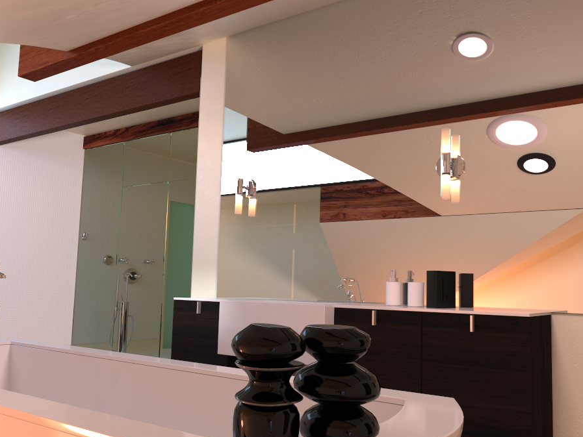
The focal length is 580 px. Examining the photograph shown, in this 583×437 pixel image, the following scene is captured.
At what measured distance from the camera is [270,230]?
330 cm

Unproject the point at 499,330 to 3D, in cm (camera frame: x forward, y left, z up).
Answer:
(217, -78, -42)

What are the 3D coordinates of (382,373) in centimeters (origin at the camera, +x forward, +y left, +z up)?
(242, -38, -65)

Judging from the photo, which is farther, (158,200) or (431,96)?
(158,200)

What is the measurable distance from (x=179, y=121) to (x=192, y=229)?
106cm

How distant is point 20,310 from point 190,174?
2181 mm

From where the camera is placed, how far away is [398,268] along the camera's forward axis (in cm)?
282

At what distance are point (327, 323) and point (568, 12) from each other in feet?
5.61

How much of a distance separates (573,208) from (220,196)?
1.99 m

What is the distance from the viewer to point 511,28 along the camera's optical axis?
2695 mm

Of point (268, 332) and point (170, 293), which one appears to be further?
point (170, 293)

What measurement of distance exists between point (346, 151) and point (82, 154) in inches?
160

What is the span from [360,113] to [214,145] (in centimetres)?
105

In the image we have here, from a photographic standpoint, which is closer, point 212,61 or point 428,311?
point 428,311

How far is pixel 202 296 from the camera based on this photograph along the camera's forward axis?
3561mm

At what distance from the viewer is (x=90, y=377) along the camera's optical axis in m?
2.14

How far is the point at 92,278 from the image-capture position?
5.89 meters

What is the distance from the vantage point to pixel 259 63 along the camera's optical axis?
3.55 meters

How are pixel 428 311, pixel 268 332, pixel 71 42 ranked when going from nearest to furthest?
pixel 268 332 → pixel 428 311 → pixel 71 42

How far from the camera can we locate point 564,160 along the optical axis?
2462mm

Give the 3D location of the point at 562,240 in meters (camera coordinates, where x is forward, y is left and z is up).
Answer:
(2.42, -1.12, -0.09)

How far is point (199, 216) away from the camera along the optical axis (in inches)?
144

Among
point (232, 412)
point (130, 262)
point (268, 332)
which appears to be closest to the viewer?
point (268, 332)
